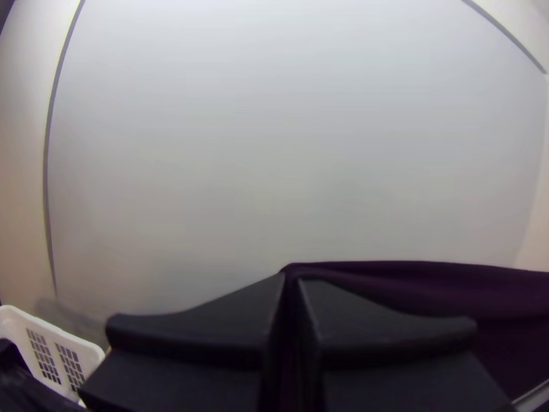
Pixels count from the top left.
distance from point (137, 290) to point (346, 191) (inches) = 26.6
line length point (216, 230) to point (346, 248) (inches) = 14.2
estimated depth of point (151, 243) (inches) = 26.3
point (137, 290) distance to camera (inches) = 27.3
